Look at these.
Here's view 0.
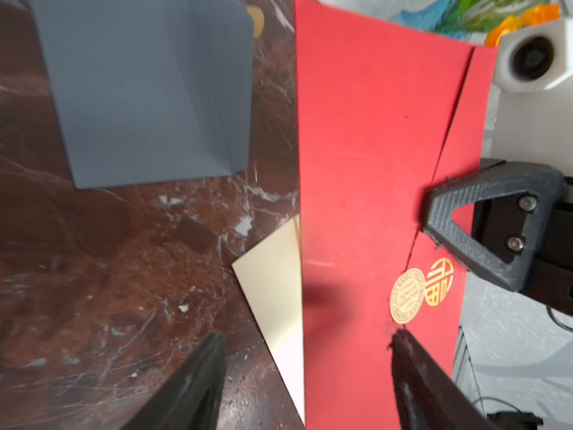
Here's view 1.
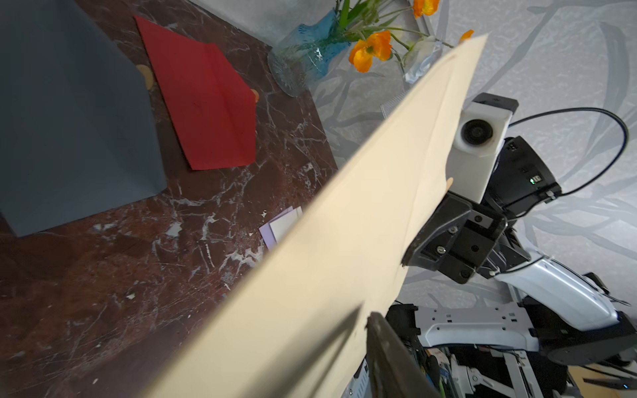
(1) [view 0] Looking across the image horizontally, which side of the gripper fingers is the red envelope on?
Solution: right
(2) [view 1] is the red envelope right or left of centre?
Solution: left
